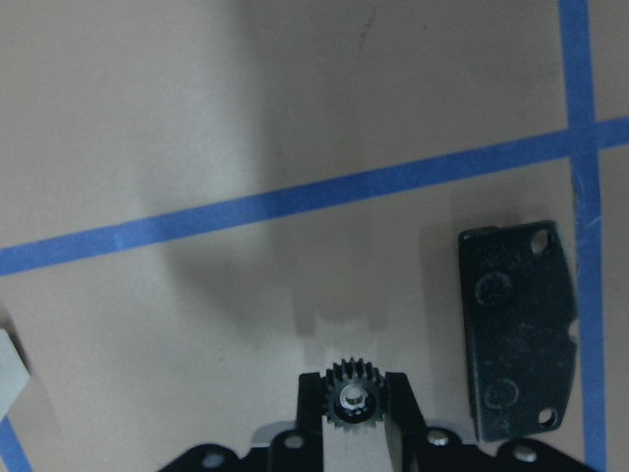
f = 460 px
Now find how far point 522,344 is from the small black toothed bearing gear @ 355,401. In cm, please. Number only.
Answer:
7.0
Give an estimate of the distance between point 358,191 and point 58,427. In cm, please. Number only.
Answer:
15.3
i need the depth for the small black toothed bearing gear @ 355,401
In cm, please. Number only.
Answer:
15.3
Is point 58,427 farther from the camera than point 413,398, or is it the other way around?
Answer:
point 58,427
